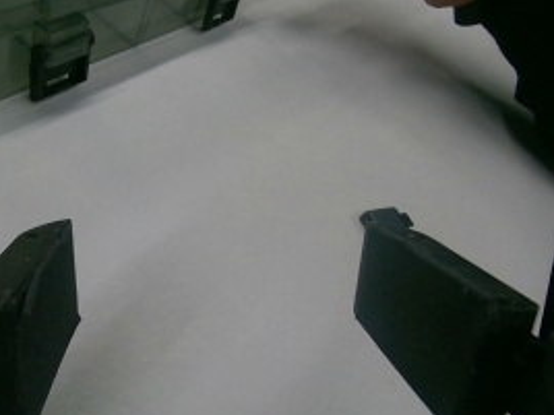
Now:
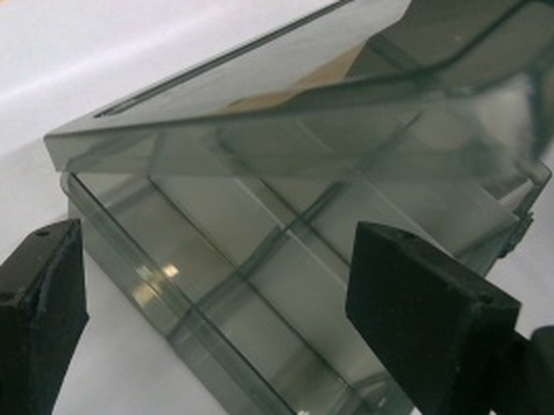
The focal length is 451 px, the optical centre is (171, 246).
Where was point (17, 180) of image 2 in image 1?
out of view
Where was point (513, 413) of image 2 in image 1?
on the gripper
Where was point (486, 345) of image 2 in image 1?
on the gripper
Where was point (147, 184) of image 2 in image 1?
out of view
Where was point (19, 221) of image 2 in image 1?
out of view
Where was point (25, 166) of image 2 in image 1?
out of view
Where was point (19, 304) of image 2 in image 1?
on the gripper
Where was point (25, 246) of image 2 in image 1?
on the gripper
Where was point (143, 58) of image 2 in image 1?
out of view
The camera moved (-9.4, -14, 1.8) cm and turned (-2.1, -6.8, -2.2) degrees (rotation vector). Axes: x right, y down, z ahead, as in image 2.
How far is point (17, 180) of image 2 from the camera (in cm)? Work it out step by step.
Match in image 1: out of view, so can't triangulate
Depth by eye ≈ 19.5 cm
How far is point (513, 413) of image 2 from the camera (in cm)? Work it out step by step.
Match in image 1: it moves with the camera, so can't triangulate
Depth by eye ≈ 6.8 cm
